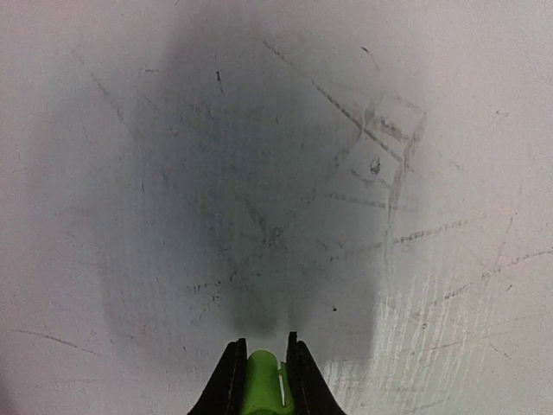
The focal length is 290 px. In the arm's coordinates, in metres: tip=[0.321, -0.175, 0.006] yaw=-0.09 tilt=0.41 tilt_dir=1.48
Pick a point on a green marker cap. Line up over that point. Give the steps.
Green marker cap: at (259, 385)
Spot straight below the gripper: (270, 336)
Error right in the image ≈ -0.003 m
Error up in the image ≈ 0.003 m
Image right, in the arm's axes = (cos(yaw), sin(yaw)) = (cos(-0.09), sin(-0.09)) = (0.996, -0.090)
Image up, in the arm's axes = (-sin(yaw), cos(yaw)) = (0.090, 0.996)
Move = error right * image right + error up * image up = -0.003 * (0.996, -0.090) + 0.003 * (0.090, 0.996) = (-0.003, 0.003) m
Goal = tip + move = (0.321, -0.175) + (-0.003, 0.003) = (0.318, -0.172) m
Length of the move = sqrt((-0.003)^2 + 0.003^2) = 0.004 m
Lined up already (within 0.02 m)? 0.004 < 0.02, so yes
